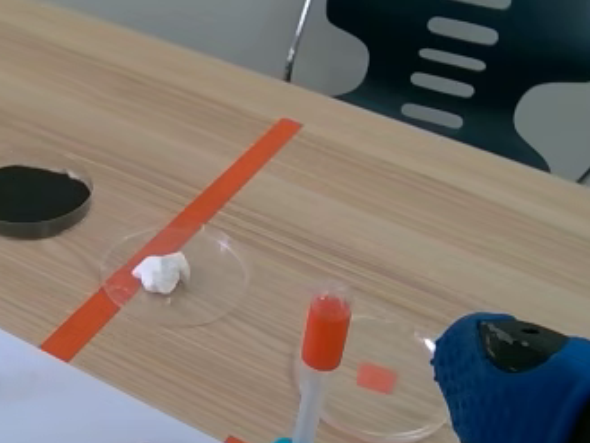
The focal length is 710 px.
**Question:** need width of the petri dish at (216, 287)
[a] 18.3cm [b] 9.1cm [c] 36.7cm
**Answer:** b

